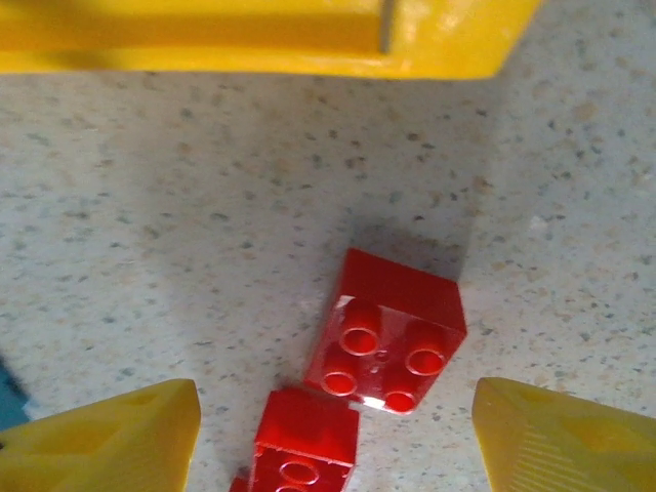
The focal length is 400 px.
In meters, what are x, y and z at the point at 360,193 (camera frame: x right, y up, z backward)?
(0.007, 0.014, -0.098)

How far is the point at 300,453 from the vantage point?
0.391 feet

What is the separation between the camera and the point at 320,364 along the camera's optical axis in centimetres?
10.3

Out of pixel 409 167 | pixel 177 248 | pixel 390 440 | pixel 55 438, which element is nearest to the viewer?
pixel 55 438

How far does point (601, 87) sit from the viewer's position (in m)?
0.078

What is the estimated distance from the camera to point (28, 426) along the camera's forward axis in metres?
0.068

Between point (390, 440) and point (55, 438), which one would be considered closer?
point (55, 438)

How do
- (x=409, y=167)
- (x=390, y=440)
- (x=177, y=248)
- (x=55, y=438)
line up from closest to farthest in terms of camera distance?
(x=55, y=438)
(x=409, y=167)
(x=177, y=248)
(x=390, y=440)

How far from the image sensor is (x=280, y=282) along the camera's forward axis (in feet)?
0.382

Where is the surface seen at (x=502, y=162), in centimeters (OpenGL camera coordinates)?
(3.9, 2.0, -8.9)

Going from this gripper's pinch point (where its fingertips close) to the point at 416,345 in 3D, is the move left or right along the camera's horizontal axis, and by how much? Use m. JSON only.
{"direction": "right", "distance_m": 0.018}

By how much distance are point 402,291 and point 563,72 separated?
5.7 cm

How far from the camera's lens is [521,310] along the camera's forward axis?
10.9 centimetres

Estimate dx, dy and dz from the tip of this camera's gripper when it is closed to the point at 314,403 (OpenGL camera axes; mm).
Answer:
(-7, -17, -41)

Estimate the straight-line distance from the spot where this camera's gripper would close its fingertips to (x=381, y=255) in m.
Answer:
0.038

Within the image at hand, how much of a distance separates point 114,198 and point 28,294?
5.9cm

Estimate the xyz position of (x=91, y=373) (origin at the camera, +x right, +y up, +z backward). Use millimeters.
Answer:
(-92, -48, -154)

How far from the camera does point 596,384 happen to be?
0.120m

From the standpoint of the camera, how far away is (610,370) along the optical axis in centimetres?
11.6

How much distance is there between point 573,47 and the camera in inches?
2.97

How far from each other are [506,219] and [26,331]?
167mm

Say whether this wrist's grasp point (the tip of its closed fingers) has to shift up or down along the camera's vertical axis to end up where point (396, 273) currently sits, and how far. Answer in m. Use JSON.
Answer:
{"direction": "up", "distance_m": 0.029}

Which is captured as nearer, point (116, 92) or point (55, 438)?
point (55, 438)

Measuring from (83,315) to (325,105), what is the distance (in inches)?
4.37

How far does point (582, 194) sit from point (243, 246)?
0.278ft

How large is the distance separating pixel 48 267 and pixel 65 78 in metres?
0.063
